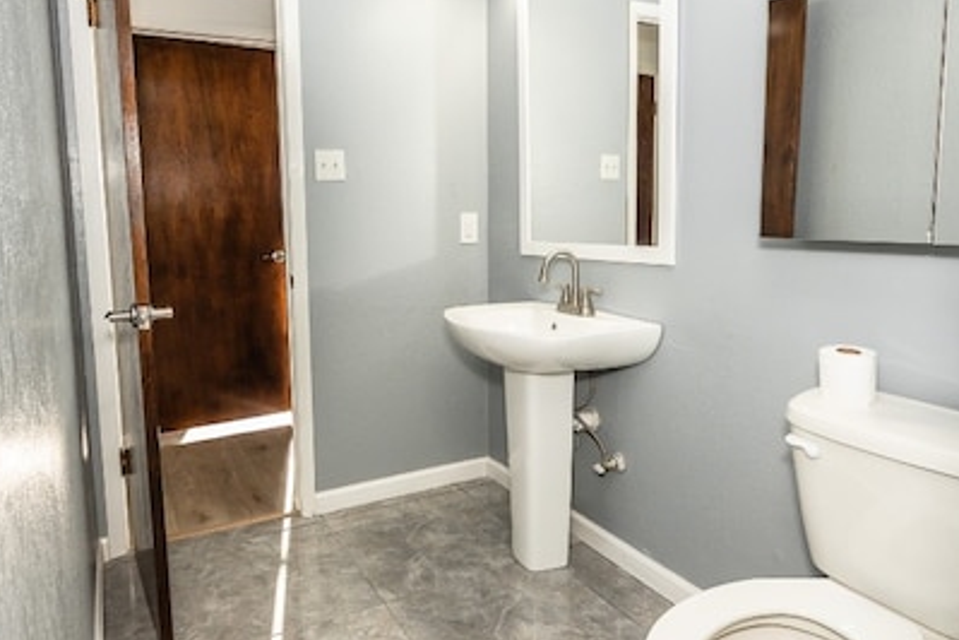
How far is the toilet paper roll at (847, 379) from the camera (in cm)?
126.8
